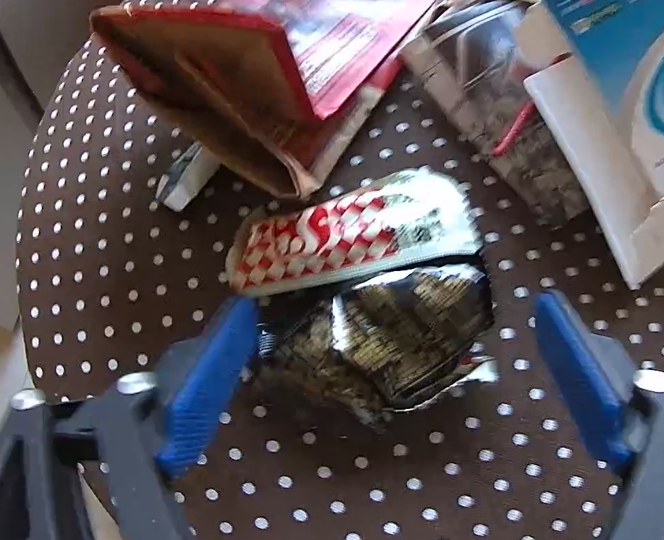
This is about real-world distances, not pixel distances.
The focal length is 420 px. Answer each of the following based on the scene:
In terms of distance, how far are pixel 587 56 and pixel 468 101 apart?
57 mm

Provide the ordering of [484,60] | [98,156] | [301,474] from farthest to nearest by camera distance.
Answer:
[98,156] > [484,60] > [301,474]

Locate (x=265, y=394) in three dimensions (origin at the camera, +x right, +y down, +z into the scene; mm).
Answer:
(-23, 42, 137)

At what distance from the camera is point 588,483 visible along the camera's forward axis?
11.9 cm

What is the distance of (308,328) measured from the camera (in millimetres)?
122

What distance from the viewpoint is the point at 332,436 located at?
13.2 cm

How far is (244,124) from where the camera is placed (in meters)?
0.15

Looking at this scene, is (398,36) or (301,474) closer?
(301,474)

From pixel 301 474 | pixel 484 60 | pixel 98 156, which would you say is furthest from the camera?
pixel 98 156

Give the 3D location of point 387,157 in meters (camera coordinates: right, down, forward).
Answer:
(0.024, -0.048, 0.173)

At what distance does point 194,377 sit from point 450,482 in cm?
9.1

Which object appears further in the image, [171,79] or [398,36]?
[398,36]

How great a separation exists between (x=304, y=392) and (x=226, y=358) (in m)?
0.05

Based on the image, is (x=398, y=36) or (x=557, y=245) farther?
(x=398, y=36)

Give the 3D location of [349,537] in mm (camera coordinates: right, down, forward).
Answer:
(2, 88, 118)

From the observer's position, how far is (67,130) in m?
0.18

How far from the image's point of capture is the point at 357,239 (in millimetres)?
122

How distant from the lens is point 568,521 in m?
0.11

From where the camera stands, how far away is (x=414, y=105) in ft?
0.60

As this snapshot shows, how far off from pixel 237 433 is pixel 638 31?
0.22 m

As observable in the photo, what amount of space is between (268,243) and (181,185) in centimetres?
5.4

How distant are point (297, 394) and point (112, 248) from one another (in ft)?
0.31

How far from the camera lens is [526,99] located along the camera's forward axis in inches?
5.76
